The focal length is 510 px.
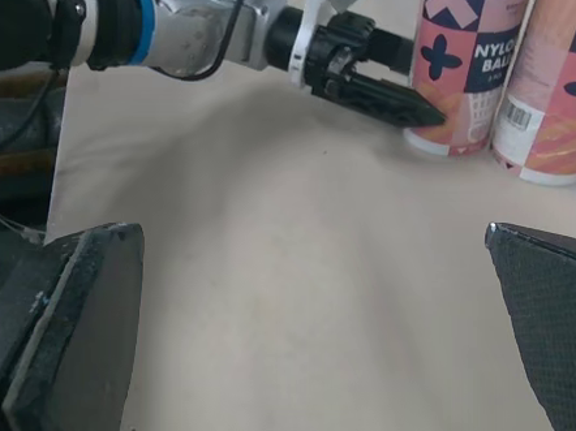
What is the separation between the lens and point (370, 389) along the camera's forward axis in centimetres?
22.4

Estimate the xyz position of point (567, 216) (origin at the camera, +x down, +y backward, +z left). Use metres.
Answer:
(0.000, -0.305, -0.163)

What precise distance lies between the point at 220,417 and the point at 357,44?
23.7cm

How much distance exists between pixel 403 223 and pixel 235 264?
10.1 centimetres

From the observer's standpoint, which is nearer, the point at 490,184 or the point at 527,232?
the point at 527,232

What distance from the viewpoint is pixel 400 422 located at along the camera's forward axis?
0.700ft

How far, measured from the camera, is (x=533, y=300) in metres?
0.089

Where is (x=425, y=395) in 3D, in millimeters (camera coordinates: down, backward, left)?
(76, -222, -58)

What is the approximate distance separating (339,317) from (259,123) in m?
0.180

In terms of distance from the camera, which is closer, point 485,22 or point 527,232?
point 527,232

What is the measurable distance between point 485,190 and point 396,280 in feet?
0.322

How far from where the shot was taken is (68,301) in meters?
0.067

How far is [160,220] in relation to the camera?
0.304m

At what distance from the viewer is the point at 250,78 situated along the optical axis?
1.399 feet

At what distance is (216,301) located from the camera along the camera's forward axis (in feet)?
0.851

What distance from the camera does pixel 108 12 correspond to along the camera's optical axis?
0.297 metres

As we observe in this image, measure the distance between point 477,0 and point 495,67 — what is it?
0.046 m

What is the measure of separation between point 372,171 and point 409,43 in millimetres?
96

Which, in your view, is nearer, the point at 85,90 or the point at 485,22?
the point at 485,22

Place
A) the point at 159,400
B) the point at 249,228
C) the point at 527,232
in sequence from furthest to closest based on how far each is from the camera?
the point at 249,228, the point at 159,400, the point at 527,232

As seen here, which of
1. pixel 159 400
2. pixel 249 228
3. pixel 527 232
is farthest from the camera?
pixel 249 228

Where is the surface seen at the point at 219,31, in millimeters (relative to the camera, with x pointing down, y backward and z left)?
(-124, -340, 46)

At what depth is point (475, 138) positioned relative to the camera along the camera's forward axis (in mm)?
340
